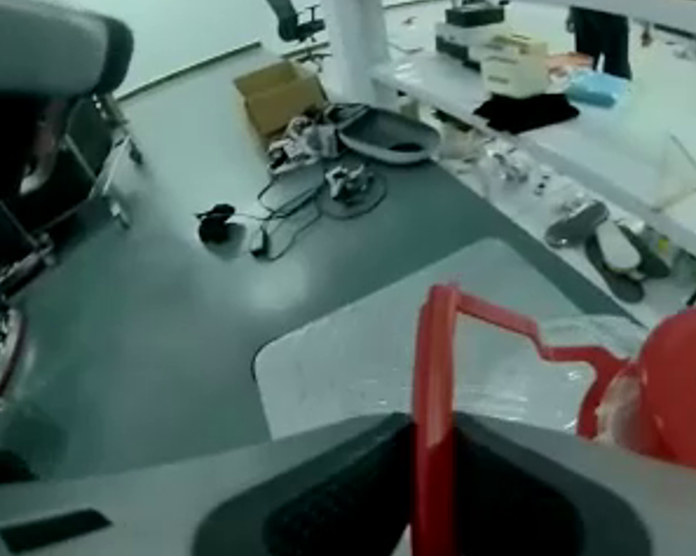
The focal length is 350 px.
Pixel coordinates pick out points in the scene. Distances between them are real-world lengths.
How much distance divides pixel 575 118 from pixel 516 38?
0.611m

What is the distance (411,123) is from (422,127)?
0.068 metres

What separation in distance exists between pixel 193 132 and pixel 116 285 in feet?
4.961

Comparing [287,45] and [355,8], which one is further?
[287,45]

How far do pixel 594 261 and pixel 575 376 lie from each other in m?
0.635

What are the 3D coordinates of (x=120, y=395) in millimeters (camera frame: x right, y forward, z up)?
(-731, 1068, -373)

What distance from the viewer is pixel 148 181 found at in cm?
208.8

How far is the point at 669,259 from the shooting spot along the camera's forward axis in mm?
833

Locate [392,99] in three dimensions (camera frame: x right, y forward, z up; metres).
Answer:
(0.215, 1.782, 0.972)

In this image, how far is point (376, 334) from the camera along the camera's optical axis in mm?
732

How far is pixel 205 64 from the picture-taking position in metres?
4.521

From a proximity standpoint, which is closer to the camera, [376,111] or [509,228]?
[509,228]

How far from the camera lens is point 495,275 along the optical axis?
74.1 cm

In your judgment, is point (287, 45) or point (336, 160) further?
point (287, 45)

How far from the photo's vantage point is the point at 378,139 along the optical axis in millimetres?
1511

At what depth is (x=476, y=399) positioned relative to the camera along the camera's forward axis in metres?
0.581

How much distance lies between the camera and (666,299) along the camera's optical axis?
81.9cm

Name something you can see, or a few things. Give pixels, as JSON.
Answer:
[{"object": "red handle", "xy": [430, 482]}]
